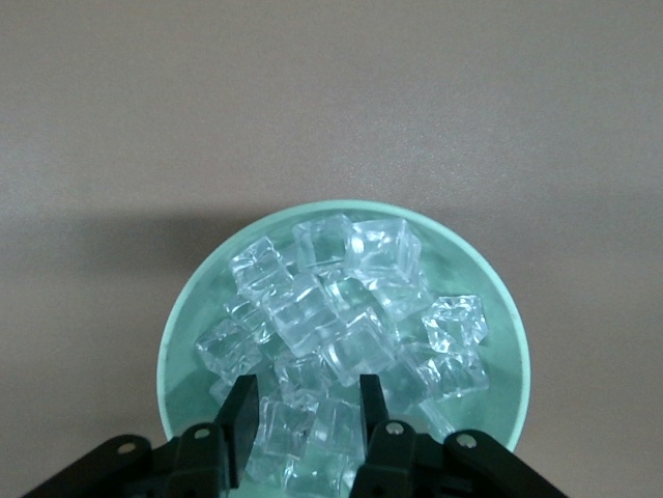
Kindly provide the distance between the ice at (351, 331) and the surface at (39, 321). (Unit: centimeters) Leave out the unit. Answer: 15.1
Give me the range from the camera to the surface at (39, 321). (Unit: centimeters) Leave out the unit. Answer: 19.2
What is the depth value of the ice at (351, 331)? (Unit: centimeters) Leave out the unit. Answer: 18.1
For the log: distance between the pale green bowl at (505, 312) and the surface at (335, 58)? (Unit: centimeters) Leave out the unit. Answer: 13.1
In terms of distance to the camera, which is greater: the surface at (335, 58) or the pale green bowl at (505, 312)? Answer: surface at (335, 58)
dist the surface at (416, 57) to the surface at (345, 236)? (Unit: centimeters) Leave out the unit. Answer: 8.9
Now determine: the surface at (620, 269) or the surface at (345, 236), which is farther from the camera? Answer: surface at (620, 269)
